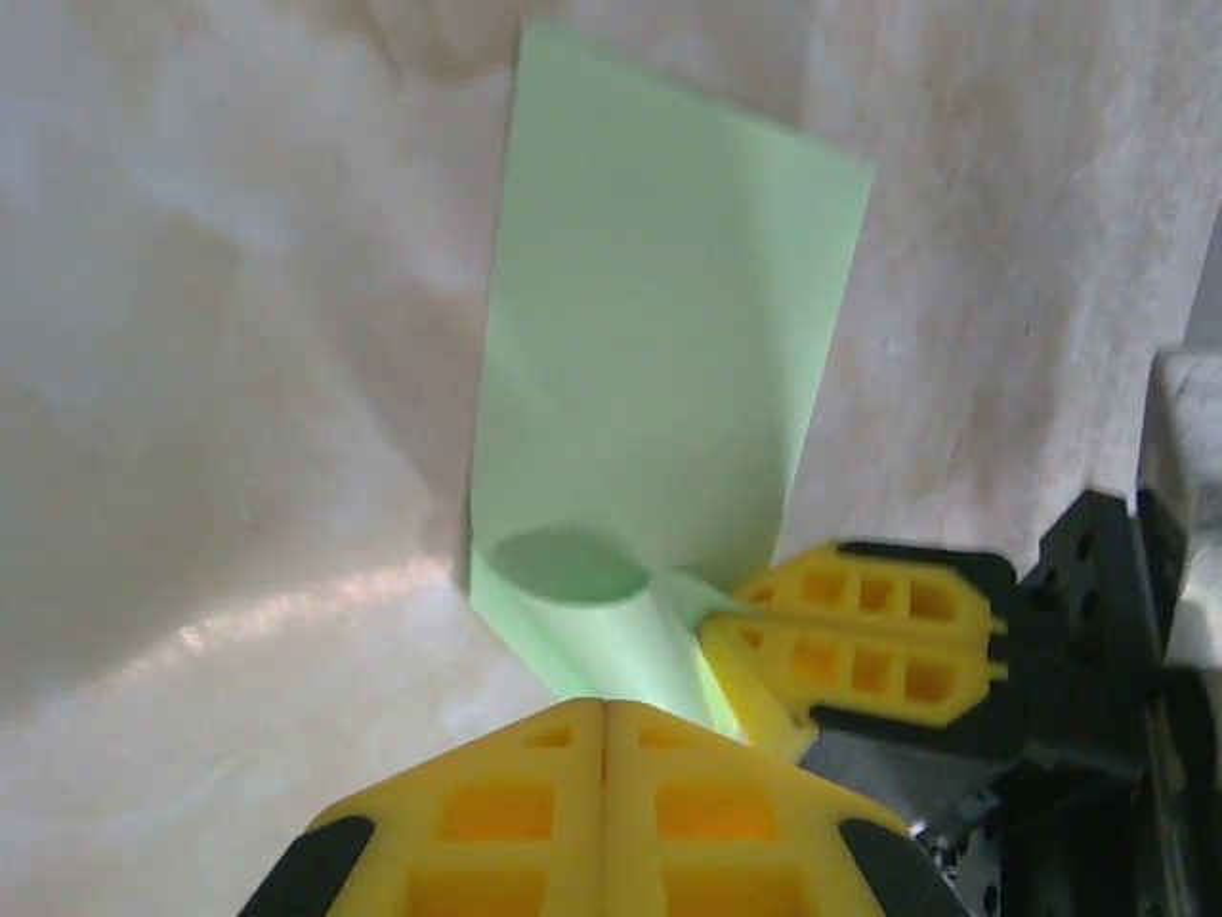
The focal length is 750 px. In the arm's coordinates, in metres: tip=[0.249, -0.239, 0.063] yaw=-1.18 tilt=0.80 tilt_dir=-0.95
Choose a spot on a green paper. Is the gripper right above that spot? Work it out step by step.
Green paper: at (676, 237)
Going straight down, the gripper lands at: (402, 610)
Gap right in the image ≈ 0.064 m
Gap up in the image ≈ 0.060 m
Image right, in the arm's axes = (cos(yaw), sin(yaw)) = (cos(-1.18), sin(-1.18)) = (0.381, -0.925)
Image up, in the arm's axes = (-sin(yaw), cos(yaw)) = (0.925, 0.381)
Move = gap right * image right + gap up * image up = 0.064 * (0.381, -0.925) + 0.060 * (0.925, 0.381) = (0.080, -0.036) m
Target = tip + move = (0.249, -0.239) + (0.080, -0.036) = (0.329, -0.275) m
Length of the move = sqrt(0.080^2 + (-0.036)^2) = 0.088 m
Lined up (within 0.02 m)? 0.088 >= 0.02, so no
